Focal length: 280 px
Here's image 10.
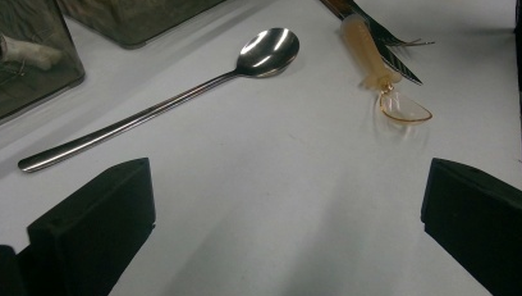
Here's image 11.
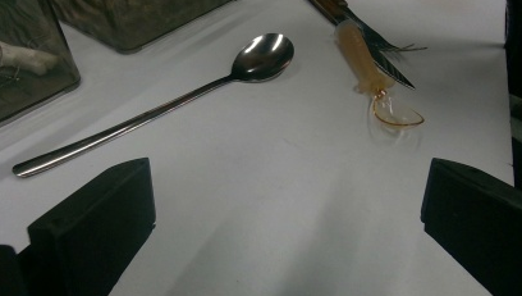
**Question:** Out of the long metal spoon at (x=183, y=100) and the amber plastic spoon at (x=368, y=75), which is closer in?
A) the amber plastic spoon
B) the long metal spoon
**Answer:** B

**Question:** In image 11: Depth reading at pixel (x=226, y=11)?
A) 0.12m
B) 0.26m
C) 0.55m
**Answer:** B

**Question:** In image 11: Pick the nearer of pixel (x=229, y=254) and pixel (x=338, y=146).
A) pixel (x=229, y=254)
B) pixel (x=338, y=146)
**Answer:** A

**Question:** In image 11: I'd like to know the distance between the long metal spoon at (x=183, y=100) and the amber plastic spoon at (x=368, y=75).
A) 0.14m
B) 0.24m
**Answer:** A

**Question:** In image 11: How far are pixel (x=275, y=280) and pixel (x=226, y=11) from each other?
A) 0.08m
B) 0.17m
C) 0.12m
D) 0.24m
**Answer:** D

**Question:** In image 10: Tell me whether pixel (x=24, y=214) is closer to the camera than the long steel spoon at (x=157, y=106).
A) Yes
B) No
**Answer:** A

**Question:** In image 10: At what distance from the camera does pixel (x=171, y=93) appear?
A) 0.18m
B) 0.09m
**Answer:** A

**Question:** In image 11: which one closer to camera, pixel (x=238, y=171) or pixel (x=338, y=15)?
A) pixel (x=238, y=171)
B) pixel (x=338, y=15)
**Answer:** A

